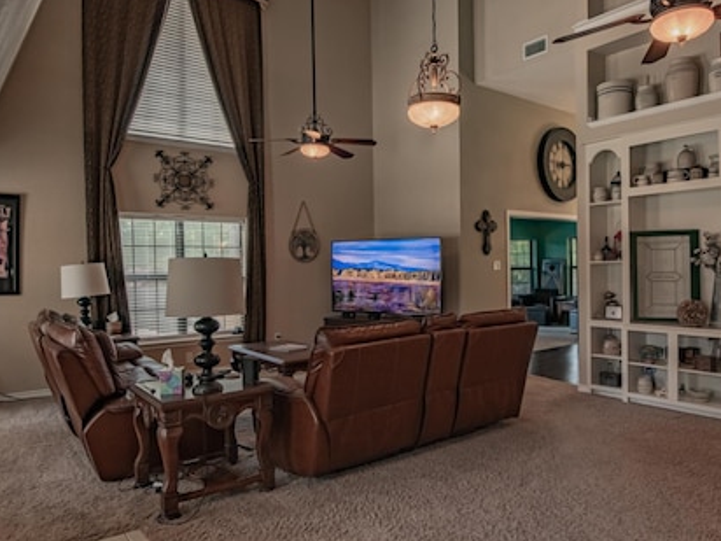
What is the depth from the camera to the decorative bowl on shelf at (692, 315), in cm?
486.7
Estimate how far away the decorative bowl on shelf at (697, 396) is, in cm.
494.9
